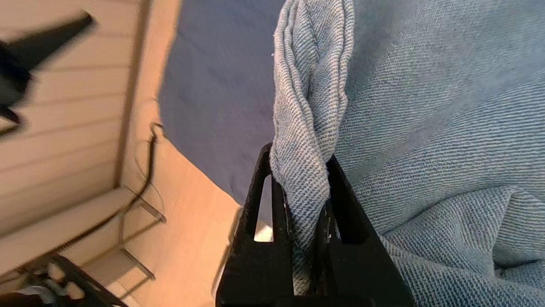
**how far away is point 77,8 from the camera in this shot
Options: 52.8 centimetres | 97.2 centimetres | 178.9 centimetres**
97.2 centimetres

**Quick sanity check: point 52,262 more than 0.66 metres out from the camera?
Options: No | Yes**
No

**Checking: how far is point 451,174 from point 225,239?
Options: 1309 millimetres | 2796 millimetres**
1309 millimetres

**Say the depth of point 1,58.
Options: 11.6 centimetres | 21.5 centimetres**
21.5 centimetres

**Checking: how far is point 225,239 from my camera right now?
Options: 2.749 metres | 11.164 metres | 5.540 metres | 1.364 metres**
1.364 metres

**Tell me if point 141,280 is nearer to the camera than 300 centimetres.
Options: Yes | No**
Yes

